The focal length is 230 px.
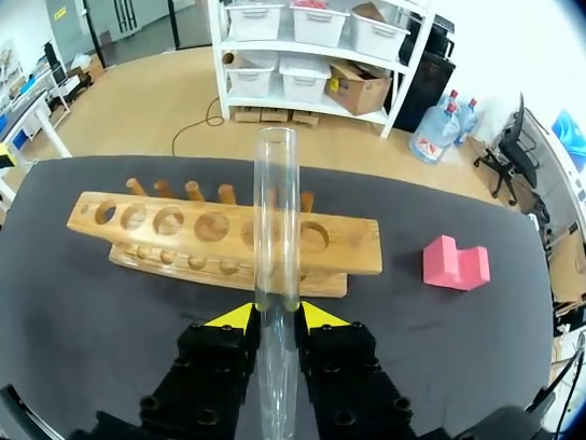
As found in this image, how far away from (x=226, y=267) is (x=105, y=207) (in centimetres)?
11.7

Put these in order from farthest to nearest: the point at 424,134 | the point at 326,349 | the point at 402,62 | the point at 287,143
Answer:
the point at 424,134 > the point at 402,62 > the point at 287,143 > the point at 326,349

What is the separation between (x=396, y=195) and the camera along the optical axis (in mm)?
267

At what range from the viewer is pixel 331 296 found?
0.638 ft

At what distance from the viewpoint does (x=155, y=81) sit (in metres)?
1.794

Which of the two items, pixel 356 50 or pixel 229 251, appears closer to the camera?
pixel 229 251

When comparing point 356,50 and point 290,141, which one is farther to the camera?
point 356,50

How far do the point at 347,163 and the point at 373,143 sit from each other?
0.308m

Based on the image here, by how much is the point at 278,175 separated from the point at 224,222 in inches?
2.02

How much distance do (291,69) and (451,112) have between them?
1065mm

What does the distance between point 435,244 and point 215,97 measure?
1.921m

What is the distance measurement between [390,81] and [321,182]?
140.3 cm

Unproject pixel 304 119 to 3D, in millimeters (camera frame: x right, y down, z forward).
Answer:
(80, -683, 1441)

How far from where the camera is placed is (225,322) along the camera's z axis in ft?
0.282

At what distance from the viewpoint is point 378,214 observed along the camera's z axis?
0.250 metres

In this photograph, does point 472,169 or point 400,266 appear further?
point 472,169

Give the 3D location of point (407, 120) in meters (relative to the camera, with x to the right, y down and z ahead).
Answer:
(0.894, -0.772, 1.485)

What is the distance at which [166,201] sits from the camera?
138 mm

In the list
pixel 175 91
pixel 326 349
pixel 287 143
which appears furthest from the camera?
pixel 175 91

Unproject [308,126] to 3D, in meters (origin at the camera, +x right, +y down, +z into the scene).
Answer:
(0.110, -0.638, 1.469)

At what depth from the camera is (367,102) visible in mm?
1266

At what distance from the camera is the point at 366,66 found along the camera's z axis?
3.902ft

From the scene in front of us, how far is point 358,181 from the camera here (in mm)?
270
